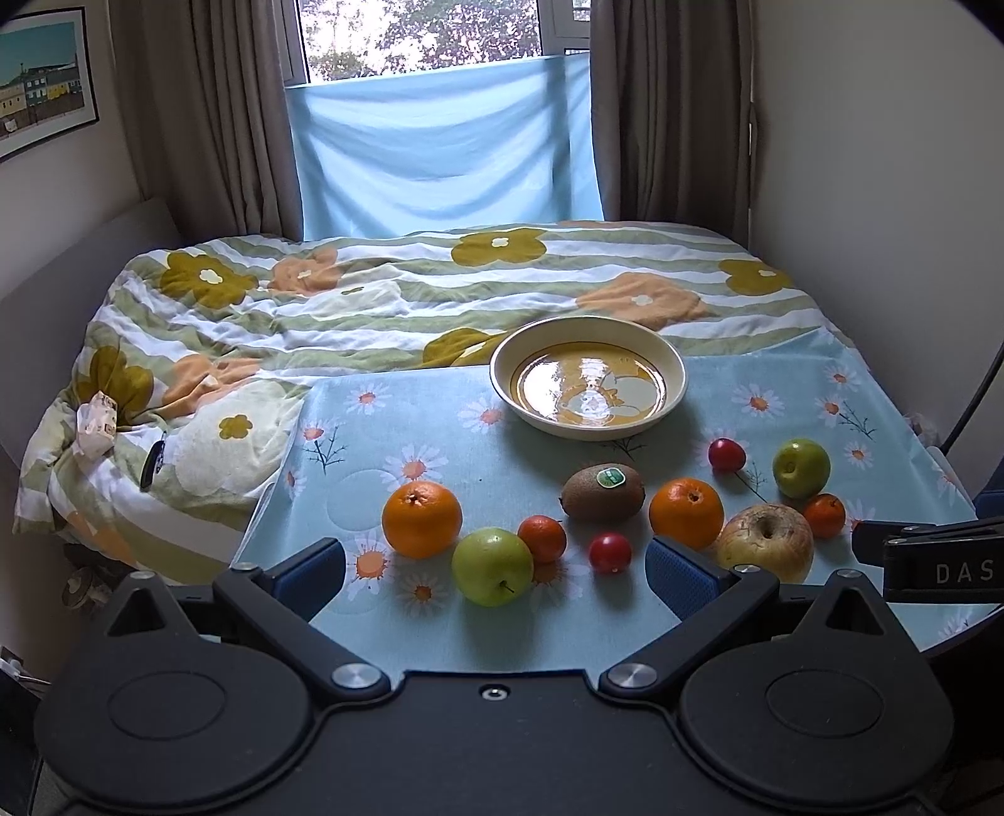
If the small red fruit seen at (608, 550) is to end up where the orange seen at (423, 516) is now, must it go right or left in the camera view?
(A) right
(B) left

(B)

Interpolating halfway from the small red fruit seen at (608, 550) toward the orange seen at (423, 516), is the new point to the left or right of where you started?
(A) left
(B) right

(A)

